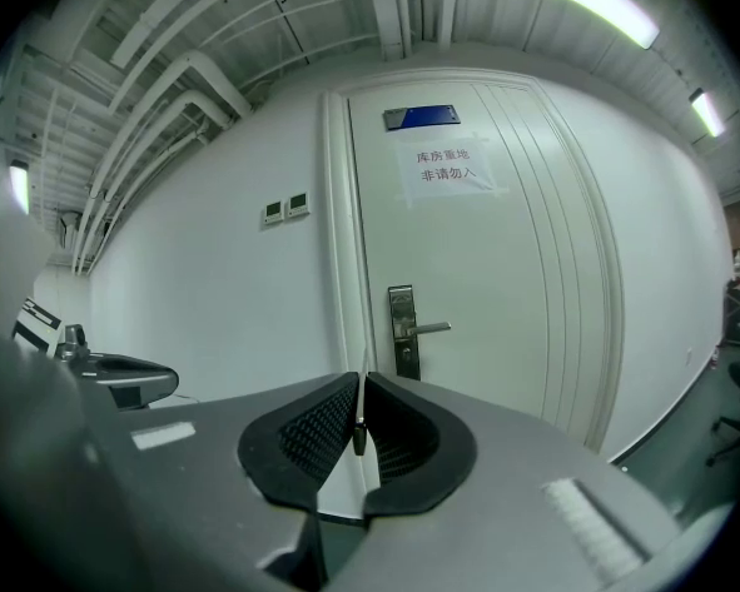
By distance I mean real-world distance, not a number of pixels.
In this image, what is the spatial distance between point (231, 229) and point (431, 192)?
80.8 centimetres

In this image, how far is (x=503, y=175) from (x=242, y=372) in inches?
47.84

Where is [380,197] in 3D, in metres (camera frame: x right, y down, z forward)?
(0.033, -0.316, 0.560)

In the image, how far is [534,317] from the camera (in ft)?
1.560

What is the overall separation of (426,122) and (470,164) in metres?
0.237

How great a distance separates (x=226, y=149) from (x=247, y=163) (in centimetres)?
28.5

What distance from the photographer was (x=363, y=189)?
570mm

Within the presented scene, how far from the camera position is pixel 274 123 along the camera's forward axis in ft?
2.144

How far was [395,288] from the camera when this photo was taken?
1.797ft

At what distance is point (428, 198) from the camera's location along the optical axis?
0.533 m

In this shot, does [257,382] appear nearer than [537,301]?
No

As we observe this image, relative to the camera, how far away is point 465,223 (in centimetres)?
51.4

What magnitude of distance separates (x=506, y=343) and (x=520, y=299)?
5.42 inches

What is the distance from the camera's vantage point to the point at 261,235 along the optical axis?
0.644 m

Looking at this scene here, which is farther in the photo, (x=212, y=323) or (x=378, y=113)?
(x=212, y=323)

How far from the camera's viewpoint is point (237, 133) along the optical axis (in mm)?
705

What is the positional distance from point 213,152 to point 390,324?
135.8 cm

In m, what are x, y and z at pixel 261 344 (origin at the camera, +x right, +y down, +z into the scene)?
(-0.406, 0.186, 0.642)

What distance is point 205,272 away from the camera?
705 mm

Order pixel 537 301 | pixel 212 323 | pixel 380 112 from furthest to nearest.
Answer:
pixel 212 323 > pixel 380 112 > pixel 537 301

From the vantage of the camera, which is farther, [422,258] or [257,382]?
[257,382]

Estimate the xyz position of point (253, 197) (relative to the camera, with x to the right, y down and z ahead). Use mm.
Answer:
(-487, -410, 656)

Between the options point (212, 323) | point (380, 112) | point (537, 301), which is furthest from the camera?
point (212, 323)
